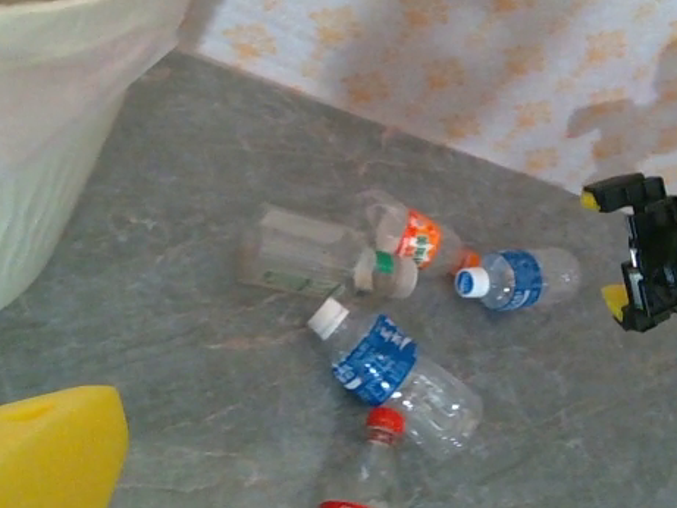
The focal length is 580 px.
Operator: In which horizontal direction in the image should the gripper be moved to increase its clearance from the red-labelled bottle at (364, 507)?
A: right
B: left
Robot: A
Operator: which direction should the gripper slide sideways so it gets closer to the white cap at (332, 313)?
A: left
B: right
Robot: A
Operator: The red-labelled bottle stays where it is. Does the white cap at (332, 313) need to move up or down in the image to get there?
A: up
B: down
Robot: B
